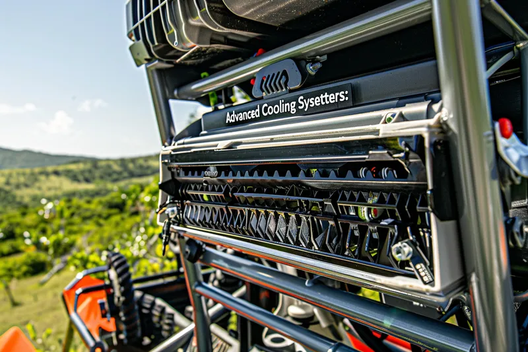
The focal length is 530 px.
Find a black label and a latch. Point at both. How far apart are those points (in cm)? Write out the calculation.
Black label: at (292, 105), depth ≈ 126.7 cm
Latch: at (413, 259), depth ≈ 92.6 cm
Difference in the image plane ≈ 36.7 cm
Depth difference = 126.7 - 92.6 = 34.1 cm
Straight-line distance = √(difference in the image plane² + depth difference²) = √(36.7² + 34.1²) = 50.1 cm
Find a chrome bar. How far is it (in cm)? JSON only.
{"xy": [323, 269], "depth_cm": 109.5}
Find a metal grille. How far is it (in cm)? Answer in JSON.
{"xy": [310, 213], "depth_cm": 113.2}
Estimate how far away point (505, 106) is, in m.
1.040
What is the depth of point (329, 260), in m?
1.097
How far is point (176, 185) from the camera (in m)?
1.596
